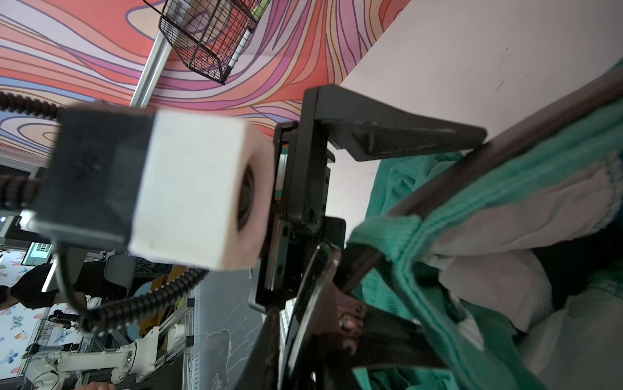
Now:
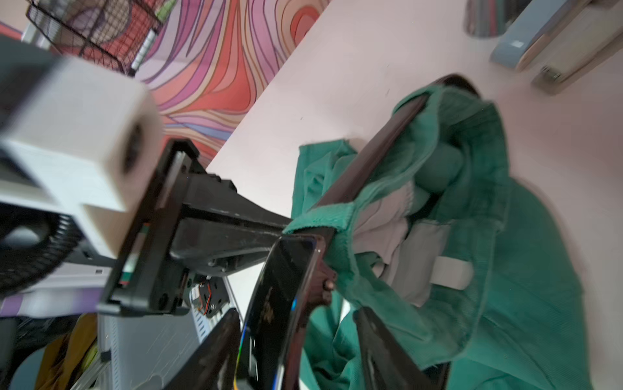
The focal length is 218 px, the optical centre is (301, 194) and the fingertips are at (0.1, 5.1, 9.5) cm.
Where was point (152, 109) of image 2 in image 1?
[258, 140]
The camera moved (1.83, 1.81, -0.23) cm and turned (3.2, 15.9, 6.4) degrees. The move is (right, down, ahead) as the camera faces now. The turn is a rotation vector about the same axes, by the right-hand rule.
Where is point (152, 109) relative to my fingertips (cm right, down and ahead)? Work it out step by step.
In image 1: (258, 140)
Lens distortion: small
Corrected for the turn = (258, 140) rotated by (-3.2, -15.9, -6.4) degrees = (185, 157)
Shift in y = 157 - 109 = 48 px
Pixels from centre = 157 - 194 = -37 px
Depth = (focal length * move down - pixels from centre * move ahead) / shift = (218 * 1.81 - (-37) * (-0.23)) / 48 = (394.58 - 8.51) / 48 = 386.07 / 48 = 8.0 cm
Right of the camera ~ -5.5 cm
Down from the camera ~ -2.9 cm
Offset = (right, down, depth) - fingertips = (-5.5, -2.9, 8.0) - (0.1, 5.1, 9.5) = (-5.6, -8.0, -1.5) cm
If I closed now, would that point be between the fingertips? no
